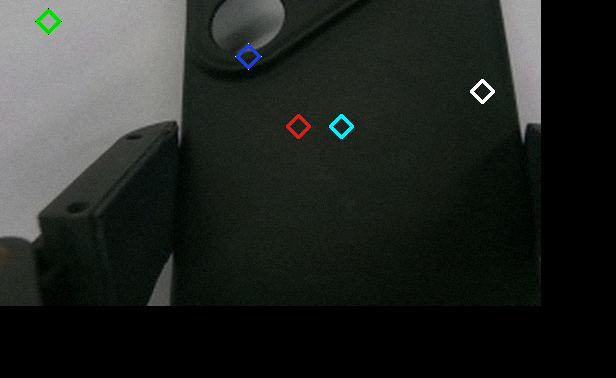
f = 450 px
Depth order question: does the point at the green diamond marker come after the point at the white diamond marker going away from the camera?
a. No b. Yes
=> b
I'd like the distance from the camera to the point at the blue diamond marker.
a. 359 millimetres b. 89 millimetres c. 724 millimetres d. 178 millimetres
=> b
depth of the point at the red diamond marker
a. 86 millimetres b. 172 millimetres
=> a
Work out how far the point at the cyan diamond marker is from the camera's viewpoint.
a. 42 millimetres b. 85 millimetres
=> b
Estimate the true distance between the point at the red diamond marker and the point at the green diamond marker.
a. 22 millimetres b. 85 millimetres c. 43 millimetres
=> b
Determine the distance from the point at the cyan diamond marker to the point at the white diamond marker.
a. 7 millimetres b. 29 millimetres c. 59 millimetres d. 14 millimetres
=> b
